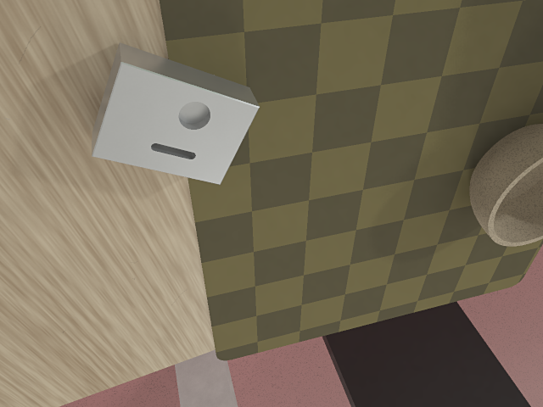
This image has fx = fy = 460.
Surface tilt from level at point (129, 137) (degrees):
0 degrees
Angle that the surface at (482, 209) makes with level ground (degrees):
87 degrees
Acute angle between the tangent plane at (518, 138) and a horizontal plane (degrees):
69 degrees
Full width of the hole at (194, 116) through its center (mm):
15 millimetres
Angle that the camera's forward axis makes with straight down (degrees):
44 degrees
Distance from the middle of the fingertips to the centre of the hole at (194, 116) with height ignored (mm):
32 millimetres
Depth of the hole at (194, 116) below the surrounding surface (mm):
6 millimetres
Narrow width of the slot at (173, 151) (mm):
4 millimetres
